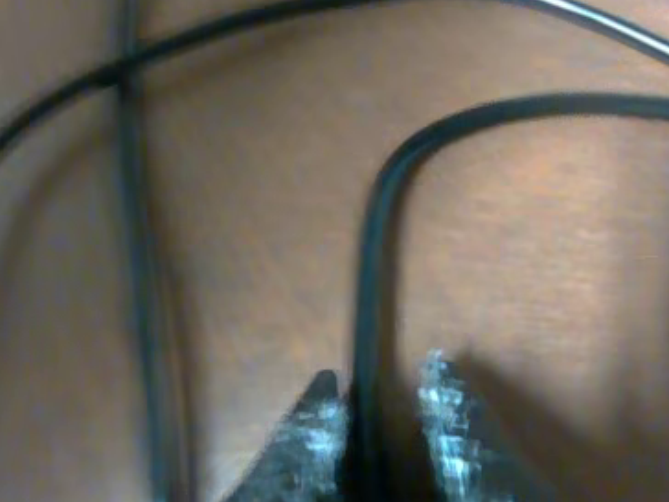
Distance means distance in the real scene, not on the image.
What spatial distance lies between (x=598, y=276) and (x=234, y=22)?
0.343 ft

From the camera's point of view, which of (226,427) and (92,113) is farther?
(92,113)

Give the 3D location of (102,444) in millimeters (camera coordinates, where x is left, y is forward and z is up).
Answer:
(41, 110, -34)

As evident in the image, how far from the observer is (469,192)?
0.387 ft

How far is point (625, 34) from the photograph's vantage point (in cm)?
12.6

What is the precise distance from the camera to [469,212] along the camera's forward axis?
0.116m

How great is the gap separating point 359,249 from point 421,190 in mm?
18

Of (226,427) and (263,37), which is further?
(263,37)

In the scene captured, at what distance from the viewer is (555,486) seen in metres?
0.094

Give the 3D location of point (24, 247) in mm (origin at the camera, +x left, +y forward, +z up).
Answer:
(66, 131, 1)

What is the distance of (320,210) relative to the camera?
12.1 centimetres

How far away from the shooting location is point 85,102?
14.6 centimetres

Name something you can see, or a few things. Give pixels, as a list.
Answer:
- black cable (368, 260)

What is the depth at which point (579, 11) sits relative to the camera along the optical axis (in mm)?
131

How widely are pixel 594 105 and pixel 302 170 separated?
6.4 cm

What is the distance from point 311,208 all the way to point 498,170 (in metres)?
0.039

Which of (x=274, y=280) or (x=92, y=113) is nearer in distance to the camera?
(x=274, y=280)

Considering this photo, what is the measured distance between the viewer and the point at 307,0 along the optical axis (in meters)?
0.147
